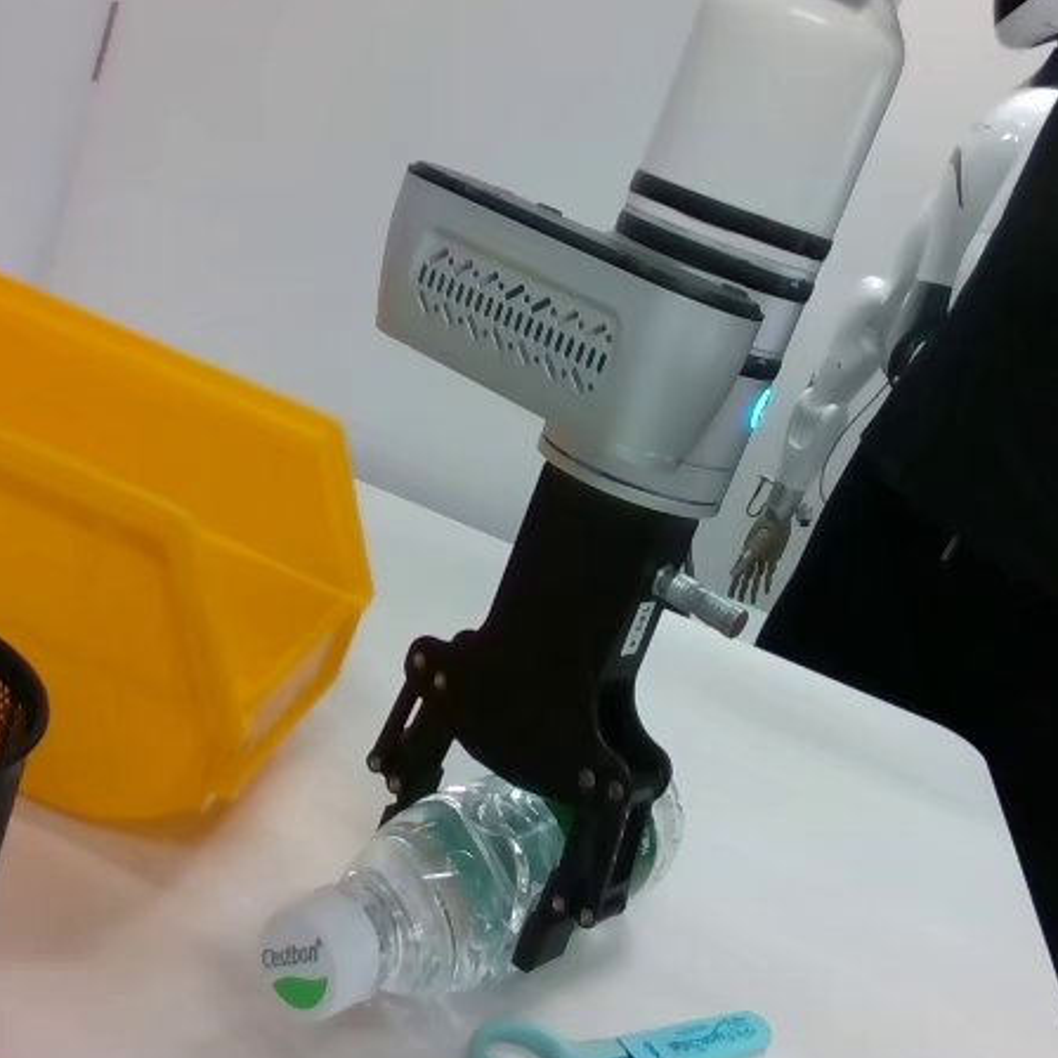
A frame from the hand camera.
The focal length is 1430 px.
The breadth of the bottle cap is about 0.03 m.
